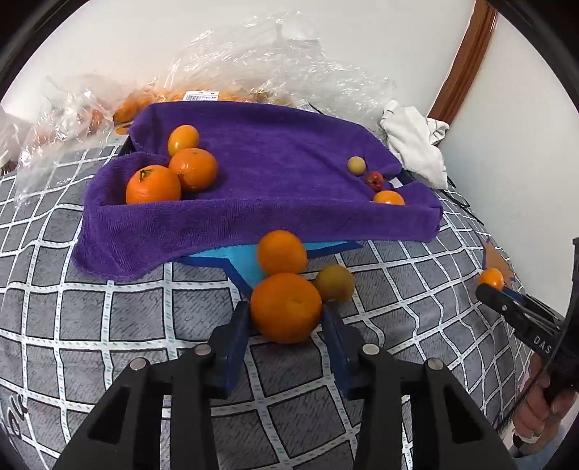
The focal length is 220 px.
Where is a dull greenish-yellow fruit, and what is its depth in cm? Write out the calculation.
Pixel: (334, 283)
Opposite edges: (326, 267), (345, 302)
Size in pixels = √((345 − 326)² + (302 − 267)²) = 40 px
True size ≈ 2.6 cm
Depth = focal length × true size / size in pixels = 220 × 2.6 / 40 = 14.3 cm
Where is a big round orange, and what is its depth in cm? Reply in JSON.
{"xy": [286, 307], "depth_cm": 10.5}
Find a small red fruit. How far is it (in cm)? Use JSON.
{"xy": [375, 180], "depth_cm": 23.9}
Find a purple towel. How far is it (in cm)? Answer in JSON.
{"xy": [253, 174], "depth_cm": 20.4}
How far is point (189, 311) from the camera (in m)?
0.12
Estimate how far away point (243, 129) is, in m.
0.26
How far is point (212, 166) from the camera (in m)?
0.16
